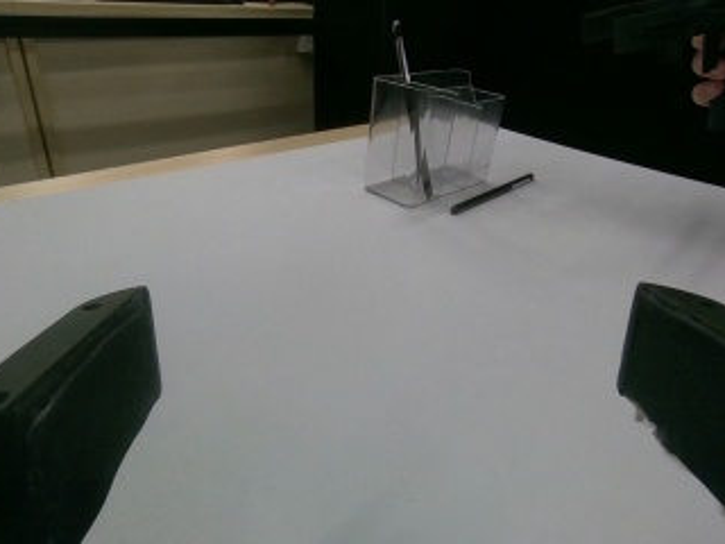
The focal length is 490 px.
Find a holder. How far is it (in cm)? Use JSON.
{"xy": [433, 116], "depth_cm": 40.5}
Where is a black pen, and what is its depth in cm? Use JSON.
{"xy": [510, 187], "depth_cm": 48.9}
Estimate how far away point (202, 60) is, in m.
1.571
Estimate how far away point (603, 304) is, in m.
0.322
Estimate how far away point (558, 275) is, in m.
0.351
